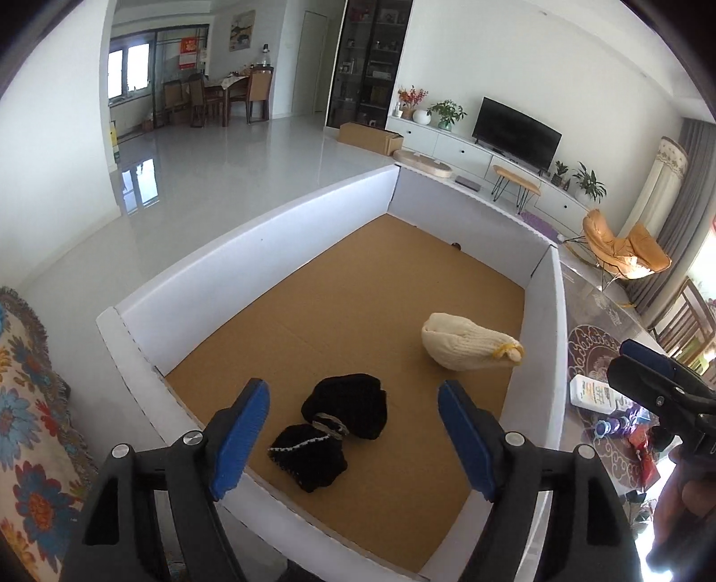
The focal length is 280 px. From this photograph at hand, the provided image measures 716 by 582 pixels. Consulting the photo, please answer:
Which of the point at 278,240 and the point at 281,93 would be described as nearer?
the point at 278,240

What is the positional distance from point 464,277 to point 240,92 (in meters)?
4.202

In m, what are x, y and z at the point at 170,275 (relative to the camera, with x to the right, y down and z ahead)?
(-0.136, -0.027, 0.175)

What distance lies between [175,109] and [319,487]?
203.00 inches

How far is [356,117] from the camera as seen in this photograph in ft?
8.699

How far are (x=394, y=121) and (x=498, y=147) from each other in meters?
1.134

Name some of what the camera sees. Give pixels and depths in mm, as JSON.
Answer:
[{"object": "white-walled box", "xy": [250, 251], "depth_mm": 241}]

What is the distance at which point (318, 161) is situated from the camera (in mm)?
2073

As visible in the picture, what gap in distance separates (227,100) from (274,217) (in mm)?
4045

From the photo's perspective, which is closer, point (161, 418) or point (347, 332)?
point (161, 418)

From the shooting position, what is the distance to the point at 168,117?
3013 mm

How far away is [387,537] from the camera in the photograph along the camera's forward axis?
0.152 m

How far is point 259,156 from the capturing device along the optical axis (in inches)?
80.85

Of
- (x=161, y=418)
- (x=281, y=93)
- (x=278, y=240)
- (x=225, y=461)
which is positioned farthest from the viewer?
(x=281, y=93)

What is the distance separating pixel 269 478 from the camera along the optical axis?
17.3 cm

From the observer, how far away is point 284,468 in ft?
0.550

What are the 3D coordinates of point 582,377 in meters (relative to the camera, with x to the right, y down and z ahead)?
(0.315, 0.089, 0.267)

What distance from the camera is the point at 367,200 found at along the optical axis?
0.382 meters
